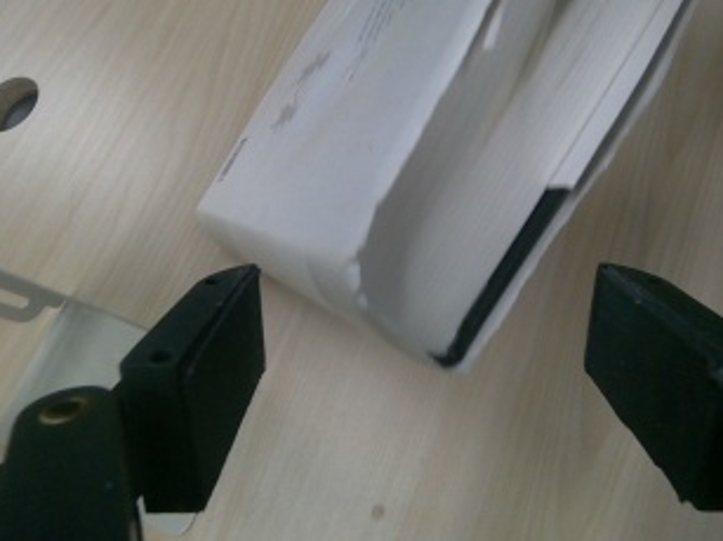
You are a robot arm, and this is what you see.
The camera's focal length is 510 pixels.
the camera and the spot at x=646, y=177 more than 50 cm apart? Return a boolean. False
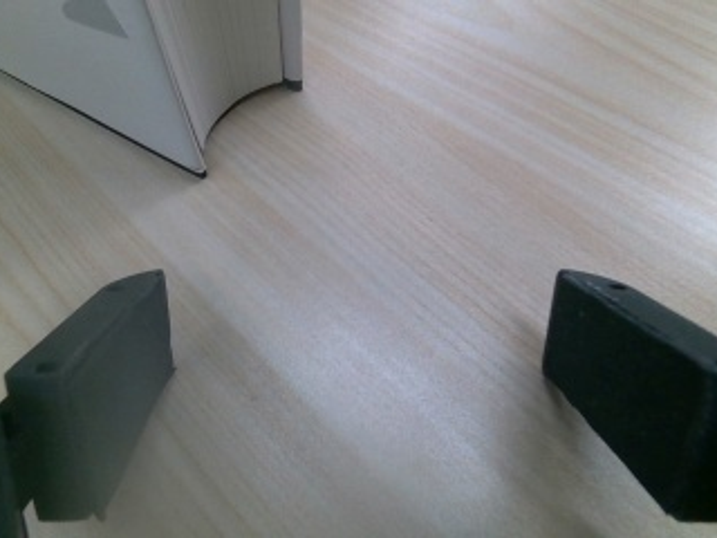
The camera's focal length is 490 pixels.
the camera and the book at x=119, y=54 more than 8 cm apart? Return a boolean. True
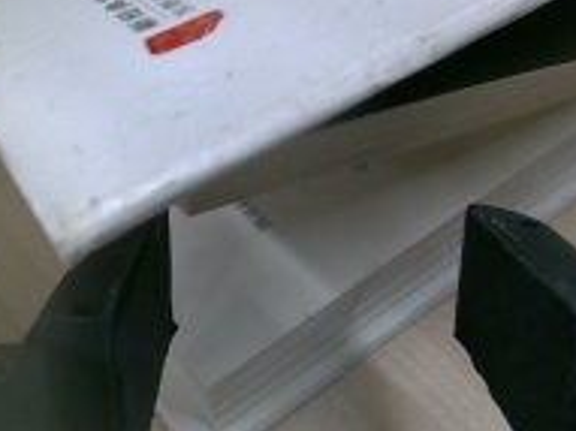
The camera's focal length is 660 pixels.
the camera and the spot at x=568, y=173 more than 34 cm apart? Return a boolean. False
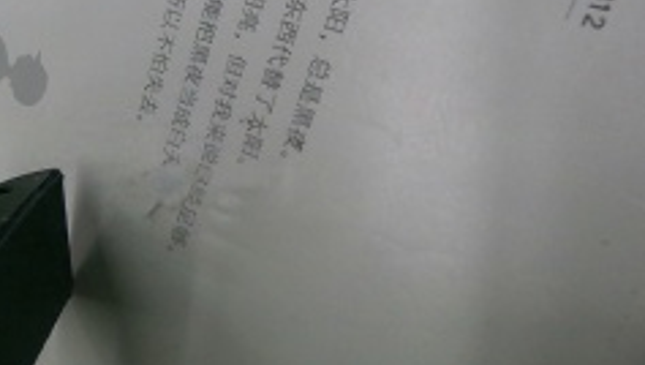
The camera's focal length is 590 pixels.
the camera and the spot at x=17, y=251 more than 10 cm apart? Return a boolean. False
